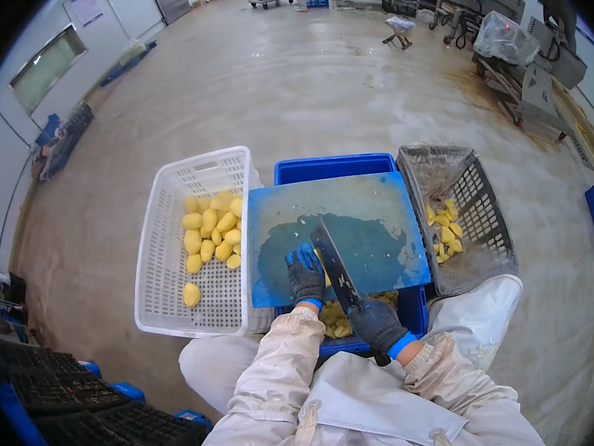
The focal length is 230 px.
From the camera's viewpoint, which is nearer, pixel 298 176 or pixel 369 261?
pixel 369 261

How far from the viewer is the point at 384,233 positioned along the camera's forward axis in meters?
0.576

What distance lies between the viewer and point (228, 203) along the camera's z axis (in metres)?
0.943

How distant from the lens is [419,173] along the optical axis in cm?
70.4

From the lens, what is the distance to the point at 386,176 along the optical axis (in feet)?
2.125

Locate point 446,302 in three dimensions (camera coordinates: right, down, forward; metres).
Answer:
(0.349, 0.182, 0.427)

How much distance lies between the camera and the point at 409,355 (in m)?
0.279

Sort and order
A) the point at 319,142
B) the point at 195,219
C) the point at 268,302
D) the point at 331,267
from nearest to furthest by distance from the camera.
the point at 331,267
the point at 268,302
the point at 195,219
the point at 319,142

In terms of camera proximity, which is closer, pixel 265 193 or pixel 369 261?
pixel 369 261

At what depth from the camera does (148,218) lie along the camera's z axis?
68.5cm

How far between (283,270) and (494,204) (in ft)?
2.469

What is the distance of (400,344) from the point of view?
0.977 feet

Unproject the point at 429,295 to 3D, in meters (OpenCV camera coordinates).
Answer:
(0.465, 0.249, 0.677)

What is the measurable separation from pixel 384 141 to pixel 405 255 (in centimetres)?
78.0

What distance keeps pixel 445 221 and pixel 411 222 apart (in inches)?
16.39

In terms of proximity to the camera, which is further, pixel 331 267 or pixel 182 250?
pixel 182 250

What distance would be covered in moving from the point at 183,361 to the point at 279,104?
142.4cm

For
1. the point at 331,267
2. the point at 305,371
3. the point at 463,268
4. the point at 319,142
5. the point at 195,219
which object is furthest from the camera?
the point at 319,142

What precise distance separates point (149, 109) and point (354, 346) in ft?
7.520

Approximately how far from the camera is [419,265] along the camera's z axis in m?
0.525

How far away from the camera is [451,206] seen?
82.8cm

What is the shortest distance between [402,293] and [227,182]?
0.784m

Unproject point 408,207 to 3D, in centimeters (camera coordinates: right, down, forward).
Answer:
(31.2, -4.8, 59.0)
